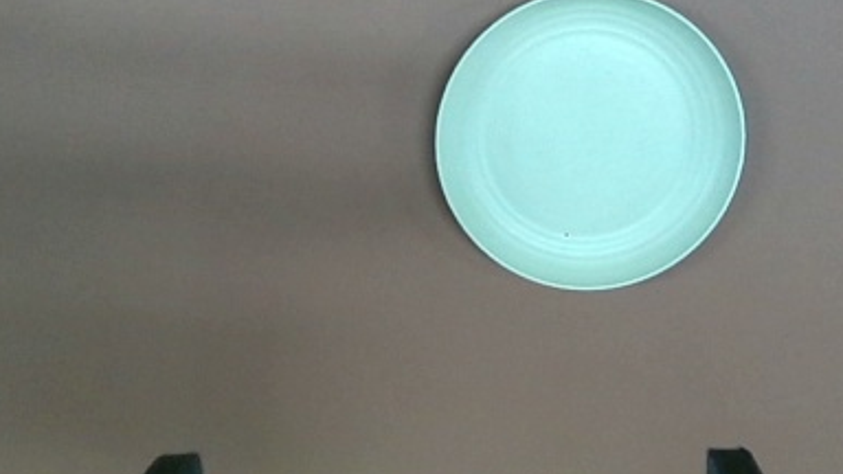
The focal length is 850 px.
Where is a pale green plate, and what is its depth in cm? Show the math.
Position in the image: (591, 121)
Opposite edges: (437, 139), (743, 139)
Apparent size = 743 - 437 = 306 px
Real size ≈ 22.5 cm
Distance from the camera = focal length · real size / apparent size = 850 · 22.5 / 306 = 62.5 cm
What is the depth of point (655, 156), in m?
0.641
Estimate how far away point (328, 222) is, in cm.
66.5
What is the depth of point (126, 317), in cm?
68.8
